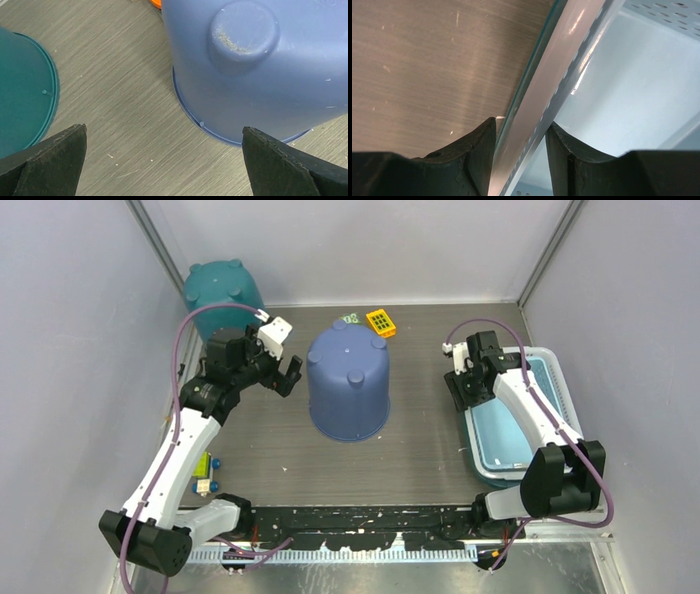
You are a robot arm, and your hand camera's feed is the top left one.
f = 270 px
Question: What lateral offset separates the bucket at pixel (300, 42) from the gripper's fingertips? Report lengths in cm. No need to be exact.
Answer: That's 7 cm to the right.

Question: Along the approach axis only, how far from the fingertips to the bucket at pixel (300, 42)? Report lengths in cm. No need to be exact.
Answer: Close to 3 cm.

